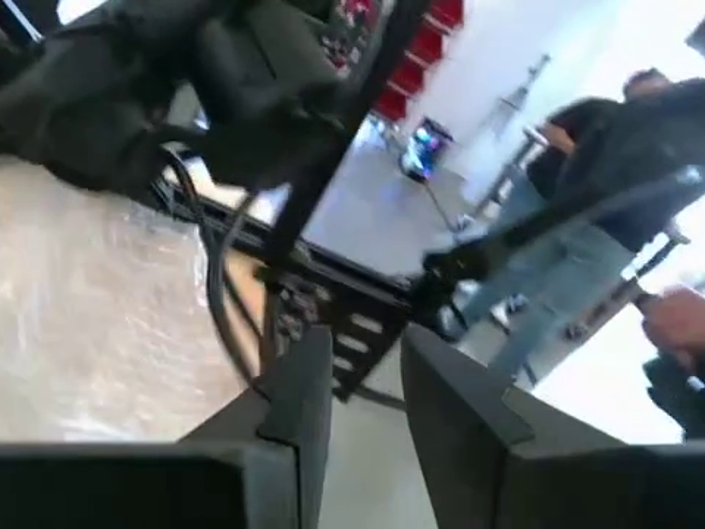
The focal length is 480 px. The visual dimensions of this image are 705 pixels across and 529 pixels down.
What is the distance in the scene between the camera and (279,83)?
0.668 feet

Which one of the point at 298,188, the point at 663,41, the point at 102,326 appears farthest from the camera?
the point at 663,41

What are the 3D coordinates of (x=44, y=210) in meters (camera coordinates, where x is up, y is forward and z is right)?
(0.057, 0.484, -0.326)

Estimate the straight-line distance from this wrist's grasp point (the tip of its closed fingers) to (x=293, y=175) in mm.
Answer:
162

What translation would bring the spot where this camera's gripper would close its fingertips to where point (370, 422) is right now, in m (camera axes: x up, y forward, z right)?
(-0.527, 1.537, 0.056)

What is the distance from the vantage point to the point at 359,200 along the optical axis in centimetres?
339.6

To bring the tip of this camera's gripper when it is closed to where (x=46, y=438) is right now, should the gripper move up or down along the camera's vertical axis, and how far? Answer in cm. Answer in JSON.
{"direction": "down", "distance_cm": 9.9}

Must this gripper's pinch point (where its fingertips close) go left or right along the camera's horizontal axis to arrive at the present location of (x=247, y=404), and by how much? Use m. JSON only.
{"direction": "left", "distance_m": 0.019}

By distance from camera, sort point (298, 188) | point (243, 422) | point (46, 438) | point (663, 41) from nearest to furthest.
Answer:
point (243, 422) < point (46, 438) < point (298, 188) < point (663, 41)

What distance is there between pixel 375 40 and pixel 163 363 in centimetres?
37.5

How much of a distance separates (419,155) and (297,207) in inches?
153.65

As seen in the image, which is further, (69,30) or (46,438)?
(46,438)

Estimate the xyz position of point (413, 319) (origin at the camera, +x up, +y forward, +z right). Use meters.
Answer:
(-0.081, 0.701, 0.087)

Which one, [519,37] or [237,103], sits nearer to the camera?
[237,103]

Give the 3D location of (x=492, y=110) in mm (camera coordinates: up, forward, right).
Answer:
(1293, 4075, 1173)

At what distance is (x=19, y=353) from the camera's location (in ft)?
1.141

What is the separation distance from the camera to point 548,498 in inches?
2.01

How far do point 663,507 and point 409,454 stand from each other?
1.714m

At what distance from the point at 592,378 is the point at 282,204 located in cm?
289.4

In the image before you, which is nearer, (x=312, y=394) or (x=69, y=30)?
(x=312, y=394)

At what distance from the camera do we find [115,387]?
14.55 inches

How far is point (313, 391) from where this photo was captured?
0.074 m

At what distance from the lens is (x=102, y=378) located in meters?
0.369

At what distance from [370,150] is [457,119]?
0.822 meters

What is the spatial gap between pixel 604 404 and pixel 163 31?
3.039 meters

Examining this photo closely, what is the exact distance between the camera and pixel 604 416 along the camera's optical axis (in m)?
2.600

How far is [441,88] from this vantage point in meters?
4.055
